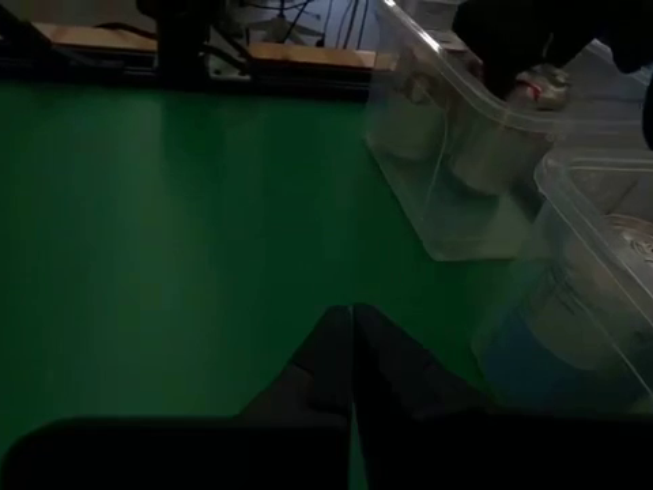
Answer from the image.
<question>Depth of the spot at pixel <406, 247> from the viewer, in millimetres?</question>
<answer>396</answer>
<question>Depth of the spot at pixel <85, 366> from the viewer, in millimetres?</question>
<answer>259</answer>
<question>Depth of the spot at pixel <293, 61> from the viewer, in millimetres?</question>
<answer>601</answer>
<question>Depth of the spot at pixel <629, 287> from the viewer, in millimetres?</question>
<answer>181</answer>
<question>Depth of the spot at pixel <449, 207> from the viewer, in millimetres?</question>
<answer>360</answer>
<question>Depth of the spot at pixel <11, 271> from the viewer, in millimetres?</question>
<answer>297</answer>
